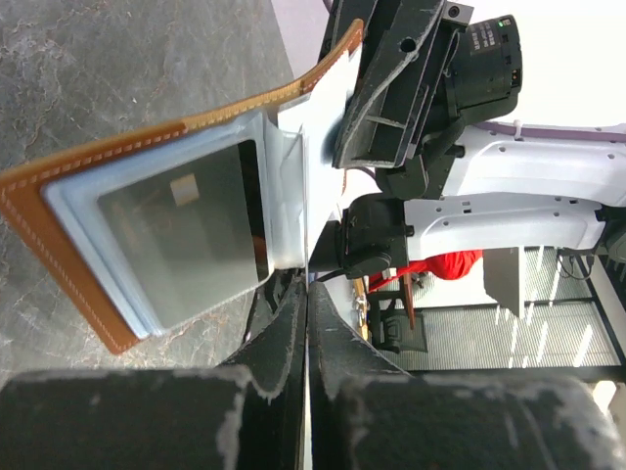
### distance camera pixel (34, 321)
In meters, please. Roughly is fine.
0.18

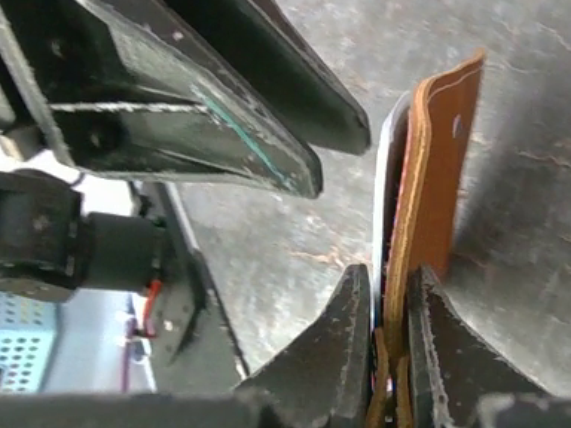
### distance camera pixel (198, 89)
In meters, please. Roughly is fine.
0.17

